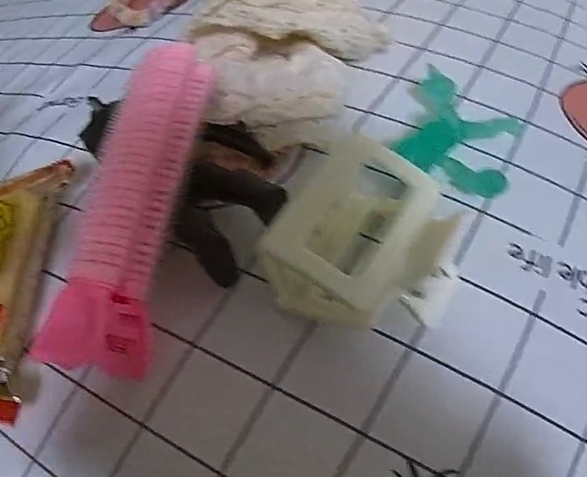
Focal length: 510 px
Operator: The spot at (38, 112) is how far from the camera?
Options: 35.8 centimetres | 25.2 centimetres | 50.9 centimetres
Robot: 25.2 centimetres
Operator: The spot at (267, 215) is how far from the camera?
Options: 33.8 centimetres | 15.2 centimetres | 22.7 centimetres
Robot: 15.2 centimetres
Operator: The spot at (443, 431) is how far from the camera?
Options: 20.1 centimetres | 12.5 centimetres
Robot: 12.5 centimetres
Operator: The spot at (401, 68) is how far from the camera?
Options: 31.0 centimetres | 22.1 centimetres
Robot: 22.1 centimetres
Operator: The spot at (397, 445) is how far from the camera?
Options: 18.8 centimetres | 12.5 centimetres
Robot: 12.5 centimetres
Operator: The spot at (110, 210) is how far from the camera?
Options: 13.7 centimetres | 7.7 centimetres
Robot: 13.7 centimetres
